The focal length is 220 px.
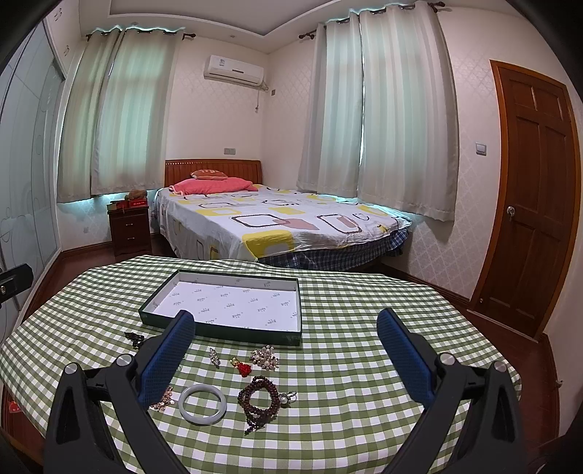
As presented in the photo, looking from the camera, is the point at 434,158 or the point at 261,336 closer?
the point at 261,336

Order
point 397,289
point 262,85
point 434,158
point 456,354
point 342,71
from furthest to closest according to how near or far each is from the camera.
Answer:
point 262,85, point 342,71, point 434,158, point 397,289, point 456,354

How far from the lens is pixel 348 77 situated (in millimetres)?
1600

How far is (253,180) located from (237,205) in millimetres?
1726

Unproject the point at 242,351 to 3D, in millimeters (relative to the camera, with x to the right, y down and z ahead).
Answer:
(-72, 174, 355)

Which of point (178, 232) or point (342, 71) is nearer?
point (178, 232)

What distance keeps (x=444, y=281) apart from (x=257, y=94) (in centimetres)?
321.6

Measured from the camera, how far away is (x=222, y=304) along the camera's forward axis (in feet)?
1.598

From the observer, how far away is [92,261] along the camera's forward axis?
163.8 centimetres

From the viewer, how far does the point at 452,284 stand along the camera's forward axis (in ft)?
4.441

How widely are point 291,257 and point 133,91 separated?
2.547m

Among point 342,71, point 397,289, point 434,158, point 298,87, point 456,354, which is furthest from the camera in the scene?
point 298,87

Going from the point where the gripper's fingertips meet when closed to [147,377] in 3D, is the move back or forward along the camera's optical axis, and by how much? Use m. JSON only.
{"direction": "back", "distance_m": 0.070}

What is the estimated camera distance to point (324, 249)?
3.280 feet

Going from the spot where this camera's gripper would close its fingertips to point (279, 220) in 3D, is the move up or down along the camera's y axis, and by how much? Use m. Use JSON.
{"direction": "up", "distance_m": 0.175}

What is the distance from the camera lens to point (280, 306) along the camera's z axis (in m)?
0.497

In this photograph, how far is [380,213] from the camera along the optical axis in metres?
1.609

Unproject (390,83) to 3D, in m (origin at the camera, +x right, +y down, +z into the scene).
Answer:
(0.892, -1.400, 1.316)

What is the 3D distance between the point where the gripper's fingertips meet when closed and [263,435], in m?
0.208

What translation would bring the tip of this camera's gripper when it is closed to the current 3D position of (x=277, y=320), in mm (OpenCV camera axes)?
(-14, 108, 318)

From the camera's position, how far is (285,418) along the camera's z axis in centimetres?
23.5

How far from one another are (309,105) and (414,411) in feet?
8.285

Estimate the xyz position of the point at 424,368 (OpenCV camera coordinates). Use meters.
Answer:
(0.053, 0.044, 0.063)

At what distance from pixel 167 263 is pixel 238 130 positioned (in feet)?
8.656

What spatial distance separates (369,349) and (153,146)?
8.597 feet

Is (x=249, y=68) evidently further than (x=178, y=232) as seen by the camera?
Yes

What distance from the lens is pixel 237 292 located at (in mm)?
537
